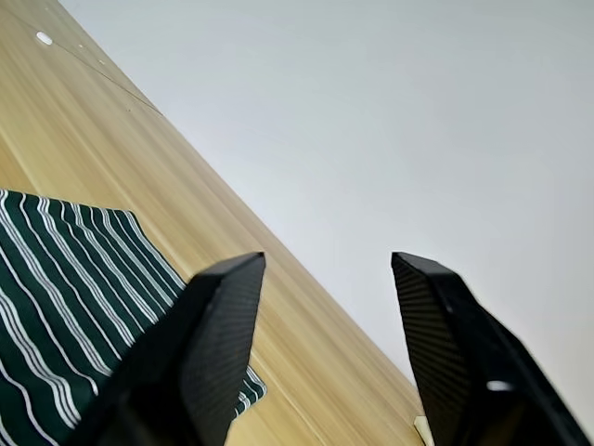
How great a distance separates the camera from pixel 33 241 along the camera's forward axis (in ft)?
0.743

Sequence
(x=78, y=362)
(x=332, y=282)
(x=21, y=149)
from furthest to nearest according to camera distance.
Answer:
(x=332, y=282) > (x=21, y=149) > (x=78, y=362)

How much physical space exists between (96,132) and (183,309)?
0.493 meters

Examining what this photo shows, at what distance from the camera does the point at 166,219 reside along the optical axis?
1.327 feet

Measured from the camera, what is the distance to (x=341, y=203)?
650mm

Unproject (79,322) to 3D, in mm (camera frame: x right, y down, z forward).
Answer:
(-162, 60, 206)

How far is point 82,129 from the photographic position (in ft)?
1.316

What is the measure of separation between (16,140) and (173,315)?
386mm

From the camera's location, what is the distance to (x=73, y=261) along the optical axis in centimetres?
24.3

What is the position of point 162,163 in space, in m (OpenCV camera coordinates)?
(-0.257, -0.147, 0.530)

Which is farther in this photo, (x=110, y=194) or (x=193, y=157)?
(x=193, y=157)

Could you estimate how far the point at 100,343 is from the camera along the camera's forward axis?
0.206m

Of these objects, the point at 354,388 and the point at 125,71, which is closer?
the point at 354,388

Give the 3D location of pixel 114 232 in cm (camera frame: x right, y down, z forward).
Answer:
(-20.2, -0.9, 30.8)

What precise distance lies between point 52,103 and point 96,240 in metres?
0.259

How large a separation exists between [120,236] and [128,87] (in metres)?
0.559

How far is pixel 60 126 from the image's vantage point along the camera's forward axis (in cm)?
37.0

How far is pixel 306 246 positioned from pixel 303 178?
0.161 metres

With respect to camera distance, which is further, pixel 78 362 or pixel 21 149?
pixel 21 149

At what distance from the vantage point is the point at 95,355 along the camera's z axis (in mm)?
196

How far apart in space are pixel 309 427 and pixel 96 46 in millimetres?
956

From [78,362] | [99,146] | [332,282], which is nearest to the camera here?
[78,362]

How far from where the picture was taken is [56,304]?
0.667ft
